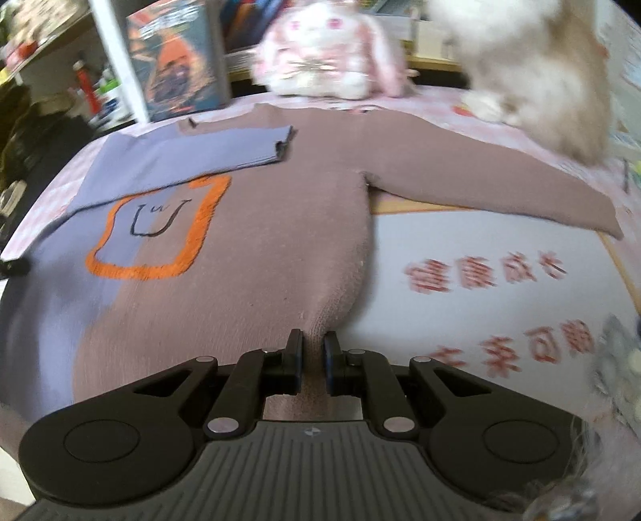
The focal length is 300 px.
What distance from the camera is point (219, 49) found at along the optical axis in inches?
15.13

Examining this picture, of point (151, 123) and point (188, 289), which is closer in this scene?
point (188, 289)

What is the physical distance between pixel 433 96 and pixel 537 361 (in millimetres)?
400

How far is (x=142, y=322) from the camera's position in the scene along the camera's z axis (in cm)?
16.6

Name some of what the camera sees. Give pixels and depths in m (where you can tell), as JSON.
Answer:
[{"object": "pink-and-white plush rabbit", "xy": [323, 53], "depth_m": 0.333}, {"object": "fluffy cream animal", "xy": [540, 68]}]

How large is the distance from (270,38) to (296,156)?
259 mm

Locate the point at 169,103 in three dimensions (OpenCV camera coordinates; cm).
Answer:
(-24.9, -28.9, 42.6)

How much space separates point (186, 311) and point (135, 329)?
3.8 centimetres

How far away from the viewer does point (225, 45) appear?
0.433m

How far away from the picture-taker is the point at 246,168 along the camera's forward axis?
0.281 m

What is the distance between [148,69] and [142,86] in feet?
0.129

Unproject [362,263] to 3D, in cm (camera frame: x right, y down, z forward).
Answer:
(3.2, -0.3, 18.7)

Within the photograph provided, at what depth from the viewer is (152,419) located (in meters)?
0.053

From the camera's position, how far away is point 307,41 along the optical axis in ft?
1.075

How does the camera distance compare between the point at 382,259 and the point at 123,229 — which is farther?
the point at 123,229

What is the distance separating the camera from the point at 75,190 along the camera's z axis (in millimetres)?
360

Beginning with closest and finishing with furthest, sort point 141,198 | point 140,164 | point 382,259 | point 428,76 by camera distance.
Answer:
1. point 382,259
2. point 141,198
3. point 140,164
4. point 428,76

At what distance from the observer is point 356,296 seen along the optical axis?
6.91 inches
